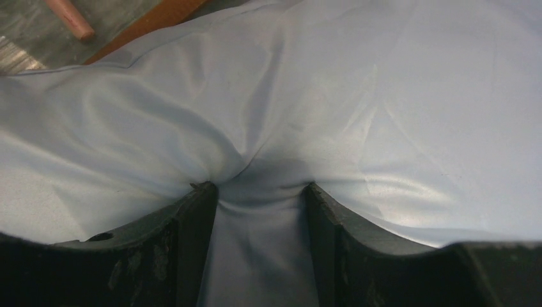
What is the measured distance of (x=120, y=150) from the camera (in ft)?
0.466

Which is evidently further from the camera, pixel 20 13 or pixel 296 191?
pixel 20 13

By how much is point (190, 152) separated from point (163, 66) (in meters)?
0.050

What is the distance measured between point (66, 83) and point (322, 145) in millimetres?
145

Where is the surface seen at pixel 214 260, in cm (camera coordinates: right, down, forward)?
(-2.9, 5.5, 14.5)

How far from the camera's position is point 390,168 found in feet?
0.495

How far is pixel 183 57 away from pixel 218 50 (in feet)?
0.064

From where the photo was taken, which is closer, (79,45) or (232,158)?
(232,158)

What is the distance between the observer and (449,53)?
167 millimetres

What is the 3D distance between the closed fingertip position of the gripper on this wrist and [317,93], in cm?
6.1

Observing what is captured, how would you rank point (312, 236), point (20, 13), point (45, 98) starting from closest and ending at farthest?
point (312, 236) → point (45, 98) → point (20, 13)

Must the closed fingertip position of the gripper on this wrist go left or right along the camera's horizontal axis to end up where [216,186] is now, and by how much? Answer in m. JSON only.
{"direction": "left", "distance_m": 0.023}

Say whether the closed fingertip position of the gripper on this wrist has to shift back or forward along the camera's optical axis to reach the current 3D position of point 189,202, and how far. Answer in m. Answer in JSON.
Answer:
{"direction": "back", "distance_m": 0.039}

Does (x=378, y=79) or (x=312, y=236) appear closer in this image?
(x=312, y=236)

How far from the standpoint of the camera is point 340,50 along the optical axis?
159 millimetres

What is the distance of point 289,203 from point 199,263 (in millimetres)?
55

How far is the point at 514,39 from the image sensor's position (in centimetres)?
17.2

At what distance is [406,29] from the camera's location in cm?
16.6

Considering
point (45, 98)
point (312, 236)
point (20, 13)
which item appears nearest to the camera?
point (312, 236)

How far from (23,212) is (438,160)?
0.732ft

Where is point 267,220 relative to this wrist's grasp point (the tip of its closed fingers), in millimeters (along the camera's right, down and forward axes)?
(5, 17, -3)

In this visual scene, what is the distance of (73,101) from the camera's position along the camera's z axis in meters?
0.143

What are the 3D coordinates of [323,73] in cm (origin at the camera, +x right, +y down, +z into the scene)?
(3.0, -4.6, 15.5)

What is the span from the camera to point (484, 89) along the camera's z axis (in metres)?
0.166

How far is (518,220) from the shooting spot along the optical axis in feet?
0.513

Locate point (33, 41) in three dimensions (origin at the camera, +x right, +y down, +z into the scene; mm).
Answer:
(-164, -79, 189)

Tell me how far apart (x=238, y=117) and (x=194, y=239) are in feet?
0.220
